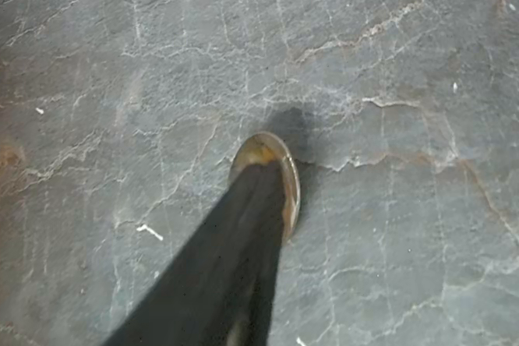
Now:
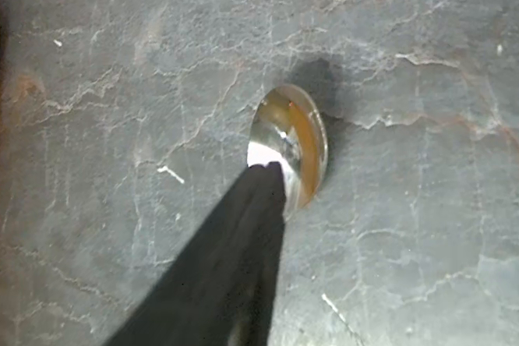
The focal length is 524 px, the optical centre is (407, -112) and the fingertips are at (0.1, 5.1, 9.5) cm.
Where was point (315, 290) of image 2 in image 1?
[290, 335]
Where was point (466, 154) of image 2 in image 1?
[428, 188]
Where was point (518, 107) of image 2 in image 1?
[473, 139]
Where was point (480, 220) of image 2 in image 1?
[442, 249]
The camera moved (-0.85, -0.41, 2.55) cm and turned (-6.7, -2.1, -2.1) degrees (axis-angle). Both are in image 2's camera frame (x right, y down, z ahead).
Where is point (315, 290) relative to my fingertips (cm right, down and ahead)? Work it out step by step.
Same point in image 1: (290, 335)
Lens distortion: small
With the camera's turn undone = (290, 335) rotated by (6.7, 2.1, 2.1) degrees = (305, 232)
Parallax in y = 232 - 290 = -58 px
Pixels from centre = 232 - (-112) = 344 px
Depth = (focal length · move down - pixels from centre · move ahead) / parallax = (524 · (-0.41) - 344 · 2.55) / (-58) = (-214.84 - 877.2) / (-58) = -1092.04 / (-58) = 18.8 cm
Right of the camera ≈ -3.3 cm
Down from the camera ≈ 13.5 cm
Offset = (right, down, depth) - fingertips = (-3.3, 13.5, 18.8) - (0.1, 5.1, 9.5) = (-3.4, 8.4, 9.3) cm
Between the fingers? no
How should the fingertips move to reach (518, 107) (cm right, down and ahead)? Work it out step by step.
Same point in image 1: (473, 139)
Lens distortion: small
With the camera's turn undone = (473, 139) rotated by (6.7, 2.1, 2.1) degrees = (481, 71)
Parallax in x = 481 - 518 = -37 px
Pixels from centre = 481 - 407 = 74 px
Depth = (focal length · move right - pixels from centre · move ahead) / parallax = (524 · (-0.85) - 74 · 2.55) / (-37) = (-445.4 - 188.7) / (-37) = -634.1 / (-37) = 17.1 cm
Right of the camera ≈ 3.6 cm
Down from the camera ≈ 6.7 cm
Offset = (right, down, depth) - fingertips = (3.6, 6.7, 17.1) - (0.1, 5.1, 9.5) = (3.5, 1.6, 7.6) cm
Between the fingers? no
